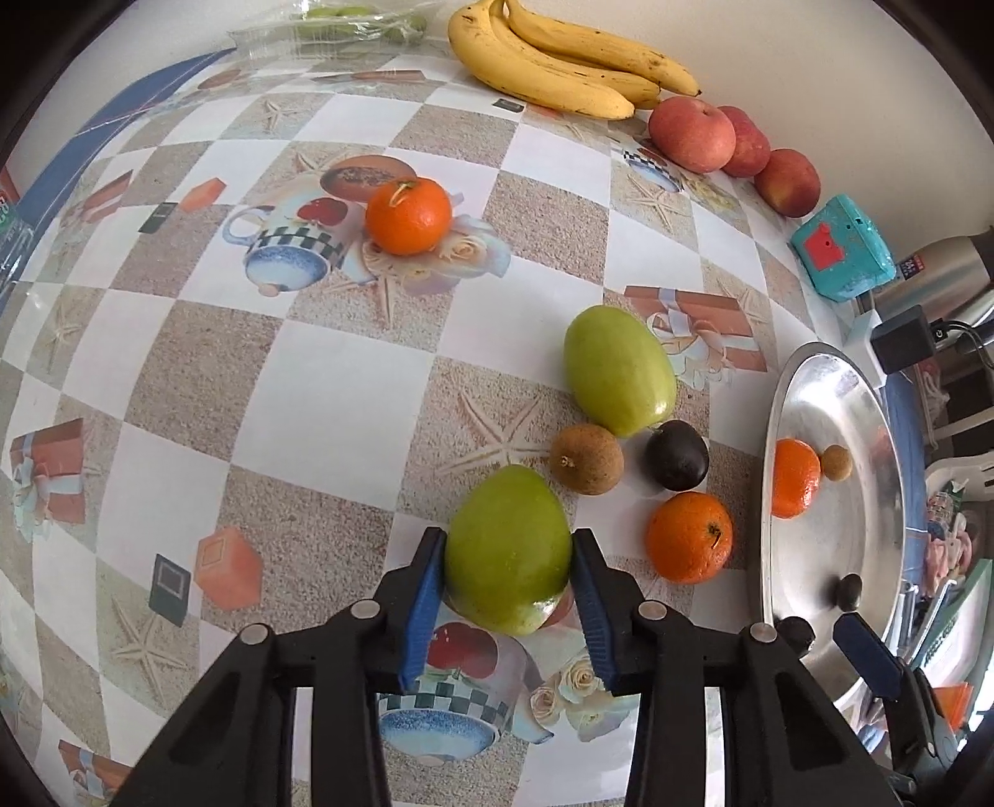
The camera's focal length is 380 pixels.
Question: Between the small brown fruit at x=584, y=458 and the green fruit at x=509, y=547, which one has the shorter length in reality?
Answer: small brown fruit

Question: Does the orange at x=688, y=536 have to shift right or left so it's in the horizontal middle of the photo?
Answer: left

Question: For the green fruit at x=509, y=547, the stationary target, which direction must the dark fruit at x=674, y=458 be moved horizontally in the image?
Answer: left

